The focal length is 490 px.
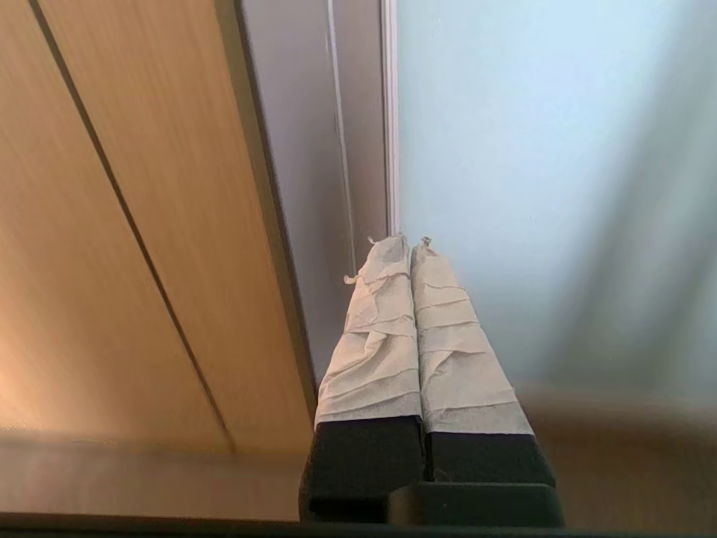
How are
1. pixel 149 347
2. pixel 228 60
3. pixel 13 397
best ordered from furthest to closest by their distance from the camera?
1. pixel 13 397
2. pixel 149 347
3. pixel 228 60

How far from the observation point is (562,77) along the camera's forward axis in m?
0.525

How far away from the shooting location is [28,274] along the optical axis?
62.2cm

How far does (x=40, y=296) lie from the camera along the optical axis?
0.647m

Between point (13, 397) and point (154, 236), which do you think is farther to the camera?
point (13, 397)

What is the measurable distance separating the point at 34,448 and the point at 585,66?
1.104 meters

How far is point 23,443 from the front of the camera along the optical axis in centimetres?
92.5

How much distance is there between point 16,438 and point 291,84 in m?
0.897

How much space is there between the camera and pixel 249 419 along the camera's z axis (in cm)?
78.4

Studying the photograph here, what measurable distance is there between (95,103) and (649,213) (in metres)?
0.643

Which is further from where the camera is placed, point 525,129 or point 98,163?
point 525,129

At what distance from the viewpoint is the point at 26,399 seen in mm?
833

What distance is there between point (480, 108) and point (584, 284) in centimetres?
31.3

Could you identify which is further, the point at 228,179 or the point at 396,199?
the point at 396,199

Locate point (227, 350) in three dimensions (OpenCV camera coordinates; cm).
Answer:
(-18.3, 11.3, 67.2)

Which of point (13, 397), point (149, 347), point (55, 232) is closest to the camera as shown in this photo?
point (55, 232)

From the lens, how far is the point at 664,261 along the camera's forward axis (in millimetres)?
655

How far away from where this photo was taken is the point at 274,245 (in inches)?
21.38

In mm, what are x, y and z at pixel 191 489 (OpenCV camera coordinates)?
(-292, 386, 837)

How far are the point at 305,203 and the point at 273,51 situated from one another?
190 millimetres

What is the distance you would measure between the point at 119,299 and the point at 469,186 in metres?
0.479

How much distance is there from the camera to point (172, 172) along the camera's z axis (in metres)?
0.494

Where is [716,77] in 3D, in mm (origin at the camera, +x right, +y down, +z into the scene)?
(372, -199, 501)
